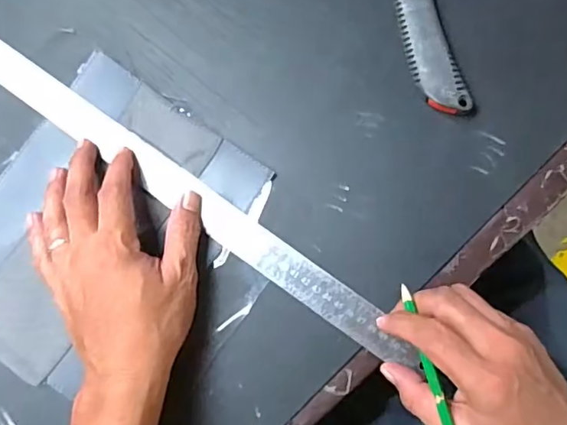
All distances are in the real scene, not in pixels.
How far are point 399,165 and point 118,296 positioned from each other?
0.215 m

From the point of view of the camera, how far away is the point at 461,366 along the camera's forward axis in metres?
0.298

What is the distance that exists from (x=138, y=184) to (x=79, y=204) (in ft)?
0.153

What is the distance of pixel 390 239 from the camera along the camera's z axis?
38.7cm

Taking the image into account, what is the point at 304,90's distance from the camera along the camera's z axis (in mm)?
410

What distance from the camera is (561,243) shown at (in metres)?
1.083

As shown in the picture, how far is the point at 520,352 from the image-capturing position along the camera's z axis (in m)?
0.303

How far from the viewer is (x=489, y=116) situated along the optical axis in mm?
383

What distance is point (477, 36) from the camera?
394mm

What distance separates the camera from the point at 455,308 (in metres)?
0.320

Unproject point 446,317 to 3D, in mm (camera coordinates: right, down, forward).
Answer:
(105, 66, 322)

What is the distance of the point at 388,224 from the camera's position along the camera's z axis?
38.8 centimetres

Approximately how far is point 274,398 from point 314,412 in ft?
0.100

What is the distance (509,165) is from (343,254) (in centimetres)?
14.2

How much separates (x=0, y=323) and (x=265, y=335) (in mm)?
192

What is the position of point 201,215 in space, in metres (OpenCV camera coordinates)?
(-0.058, 0.001, 0.408)

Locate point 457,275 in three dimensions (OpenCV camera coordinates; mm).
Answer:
(130, 46, 372)

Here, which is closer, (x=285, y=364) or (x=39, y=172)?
(x=285, y=364)

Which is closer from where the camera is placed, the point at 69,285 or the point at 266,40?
the point at 69,285

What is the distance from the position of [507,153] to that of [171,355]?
0.281 metres

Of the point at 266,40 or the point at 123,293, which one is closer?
the point at 123,293
